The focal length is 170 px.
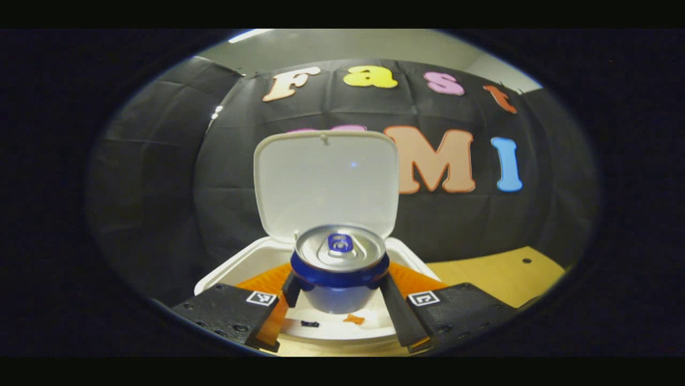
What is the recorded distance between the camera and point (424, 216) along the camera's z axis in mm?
566

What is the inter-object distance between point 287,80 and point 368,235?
88.5 centimetres

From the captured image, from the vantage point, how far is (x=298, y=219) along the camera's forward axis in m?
0.249

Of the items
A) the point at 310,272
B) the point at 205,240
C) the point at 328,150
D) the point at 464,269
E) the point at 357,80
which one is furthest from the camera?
the point at 205,240

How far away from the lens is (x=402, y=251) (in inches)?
8.78

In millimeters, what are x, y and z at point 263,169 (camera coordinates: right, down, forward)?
(-115, -43, 225)

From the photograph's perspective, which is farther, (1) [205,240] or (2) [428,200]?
(1) [205,240]

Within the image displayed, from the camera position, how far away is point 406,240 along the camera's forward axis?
0.594 meters

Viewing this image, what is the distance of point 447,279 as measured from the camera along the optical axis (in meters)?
0.415

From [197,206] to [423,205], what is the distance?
3.524 feet

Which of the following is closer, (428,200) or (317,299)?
(317,299)

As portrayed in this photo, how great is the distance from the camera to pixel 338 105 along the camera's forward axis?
0.571 metres

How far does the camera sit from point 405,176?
1.814 ft

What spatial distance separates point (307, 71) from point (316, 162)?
0.747 metres

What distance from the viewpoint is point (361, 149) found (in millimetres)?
221

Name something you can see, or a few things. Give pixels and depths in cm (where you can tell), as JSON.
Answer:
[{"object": "blue pop can", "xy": [340, 257], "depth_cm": 10.1}, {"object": "white bin", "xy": [235, 268]}]

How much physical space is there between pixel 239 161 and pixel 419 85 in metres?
0.871

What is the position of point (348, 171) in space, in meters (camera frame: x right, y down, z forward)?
(0.008, -0.037, 0.230)
